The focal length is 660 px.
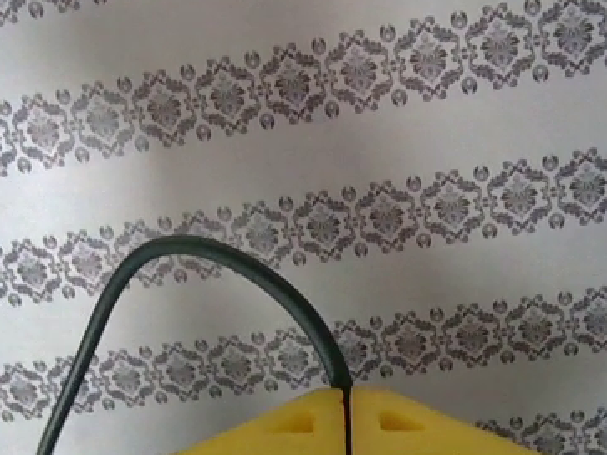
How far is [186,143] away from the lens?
1.981ft

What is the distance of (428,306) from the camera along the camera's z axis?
2.065 feet

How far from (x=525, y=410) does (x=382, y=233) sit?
0.24 meters

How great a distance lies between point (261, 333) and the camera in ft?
2.18

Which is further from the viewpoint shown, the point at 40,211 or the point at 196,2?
the point at 40,211

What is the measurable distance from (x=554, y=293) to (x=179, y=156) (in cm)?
36.9

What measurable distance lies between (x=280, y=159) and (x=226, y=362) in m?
0.22

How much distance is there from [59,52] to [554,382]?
559 millimetres

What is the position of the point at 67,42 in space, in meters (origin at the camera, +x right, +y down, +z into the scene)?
(-0.210, -0.165, 0.585)

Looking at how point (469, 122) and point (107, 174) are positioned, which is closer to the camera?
point (469, 122)

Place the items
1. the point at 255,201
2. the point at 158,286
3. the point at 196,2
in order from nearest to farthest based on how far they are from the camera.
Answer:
the point at 196,2 → the point at 255,201 → the point at 158,286

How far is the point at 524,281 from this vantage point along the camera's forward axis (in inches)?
23.86

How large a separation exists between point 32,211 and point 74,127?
9.8cm

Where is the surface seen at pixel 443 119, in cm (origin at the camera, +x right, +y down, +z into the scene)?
(12.2, -9.4, 56.2)

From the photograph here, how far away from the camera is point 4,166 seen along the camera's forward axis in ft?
2.09

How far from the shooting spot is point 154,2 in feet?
1.84

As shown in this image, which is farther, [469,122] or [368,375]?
[368,375]

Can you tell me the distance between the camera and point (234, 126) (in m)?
0.59

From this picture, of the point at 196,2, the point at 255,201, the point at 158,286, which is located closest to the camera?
the point at 196,2

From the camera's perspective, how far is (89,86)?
1.958 feet

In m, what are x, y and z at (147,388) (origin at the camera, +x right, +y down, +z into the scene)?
(-0.161, 0.167, 0.708)

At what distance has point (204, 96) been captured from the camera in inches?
23.05

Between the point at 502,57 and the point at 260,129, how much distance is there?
220 millimetres
